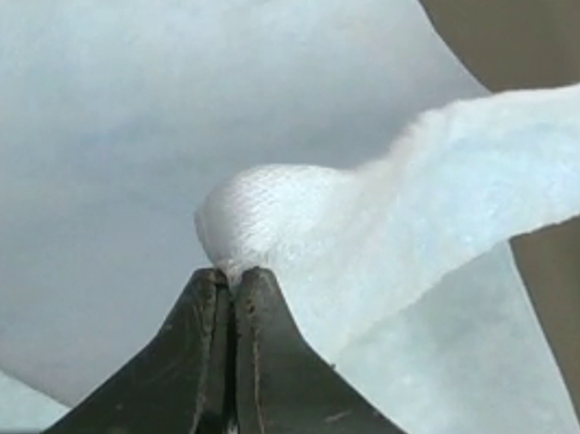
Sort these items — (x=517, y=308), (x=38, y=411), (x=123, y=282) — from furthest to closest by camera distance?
(x=517, y=308) > (x=123, y=282) > (x=38, y=411)

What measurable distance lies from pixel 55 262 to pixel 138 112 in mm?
73

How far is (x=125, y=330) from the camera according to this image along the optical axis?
297mm

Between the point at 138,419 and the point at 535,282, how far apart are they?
1.391ft

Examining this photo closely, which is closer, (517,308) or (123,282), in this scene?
(123,282)

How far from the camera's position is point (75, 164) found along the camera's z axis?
12.03 inches

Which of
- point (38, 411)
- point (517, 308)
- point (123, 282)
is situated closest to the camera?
point (38, 411)

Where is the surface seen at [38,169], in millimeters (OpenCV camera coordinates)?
(-89, -17, 296)

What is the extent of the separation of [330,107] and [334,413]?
12.89 inches

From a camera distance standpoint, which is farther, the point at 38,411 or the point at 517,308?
the point at 517,308

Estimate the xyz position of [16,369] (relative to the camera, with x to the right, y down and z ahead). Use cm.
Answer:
(-8.8, 4.9, 26.9)

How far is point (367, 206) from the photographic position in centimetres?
18.9

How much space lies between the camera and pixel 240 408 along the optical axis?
0.292 ft

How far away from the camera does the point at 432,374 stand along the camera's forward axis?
405 mm

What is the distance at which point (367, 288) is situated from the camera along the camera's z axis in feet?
0.659

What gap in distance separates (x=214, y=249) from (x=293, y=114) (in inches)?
9.53

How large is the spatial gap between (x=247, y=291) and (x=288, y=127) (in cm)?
25.7

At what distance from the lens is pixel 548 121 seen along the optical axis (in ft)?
0.954

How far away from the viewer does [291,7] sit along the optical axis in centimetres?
40.7

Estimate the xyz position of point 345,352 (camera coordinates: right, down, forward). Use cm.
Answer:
(2.3, 5.8, 37.1)

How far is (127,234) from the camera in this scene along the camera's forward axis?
1.019ft
